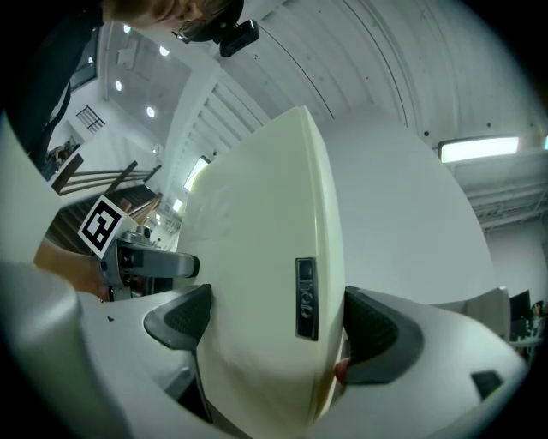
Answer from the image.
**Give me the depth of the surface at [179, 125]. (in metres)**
1.402 metres from the camera.

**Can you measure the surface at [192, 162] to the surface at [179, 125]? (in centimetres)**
I'd say 90.1 centimetres.

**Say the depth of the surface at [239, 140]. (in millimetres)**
Approximately 1680 millimetres.

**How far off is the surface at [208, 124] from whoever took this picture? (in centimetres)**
Roughly 155.2 centimetres.

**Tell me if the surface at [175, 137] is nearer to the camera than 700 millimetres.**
no

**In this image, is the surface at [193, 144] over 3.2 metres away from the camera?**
no

